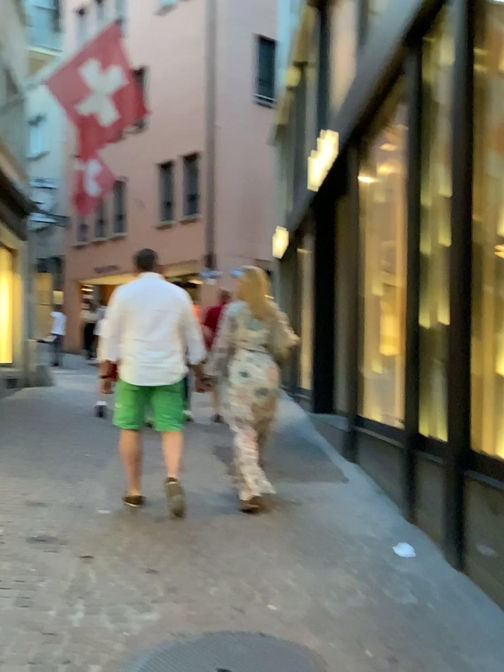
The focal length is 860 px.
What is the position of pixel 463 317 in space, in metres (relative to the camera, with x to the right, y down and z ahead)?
(1.05, -0.09, 4.29)

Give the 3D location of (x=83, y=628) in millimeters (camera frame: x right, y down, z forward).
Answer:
(-674, 1173, 3377)

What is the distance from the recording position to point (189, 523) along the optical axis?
489 centimetres

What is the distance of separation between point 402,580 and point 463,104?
2.37 meters

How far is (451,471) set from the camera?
14.0 ft

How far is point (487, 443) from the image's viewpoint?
4.17m

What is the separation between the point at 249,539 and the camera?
4.56 metres

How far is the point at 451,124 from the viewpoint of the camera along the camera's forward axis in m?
4.43

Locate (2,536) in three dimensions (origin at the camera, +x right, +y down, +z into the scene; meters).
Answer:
(-1.36, 1.09, 4.61)

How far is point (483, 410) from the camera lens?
4.20m

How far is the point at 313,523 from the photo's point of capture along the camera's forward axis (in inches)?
190

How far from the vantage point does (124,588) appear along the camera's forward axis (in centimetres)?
384

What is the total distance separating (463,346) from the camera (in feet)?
14.0
